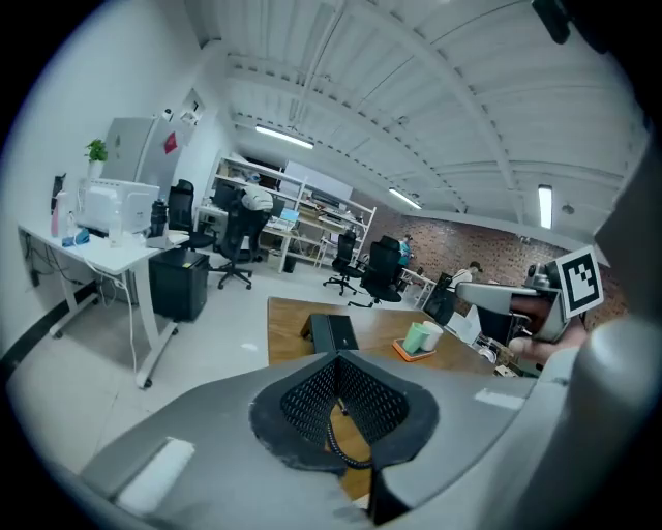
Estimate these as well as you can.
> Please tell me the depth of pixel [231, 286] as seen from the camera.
5.5 ft
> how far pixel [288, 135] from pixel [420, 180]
9.4 ft
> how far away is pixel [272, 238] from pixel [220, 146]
7.4 ft
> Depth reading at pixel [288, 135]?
7.3 ft
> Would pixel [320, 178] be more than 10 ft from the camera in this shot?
yes
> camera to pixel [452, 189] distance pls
8.4 ft
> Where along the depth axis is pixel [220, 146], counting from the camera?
7.5 ft
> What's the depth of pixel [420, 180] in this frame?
9.6 ft
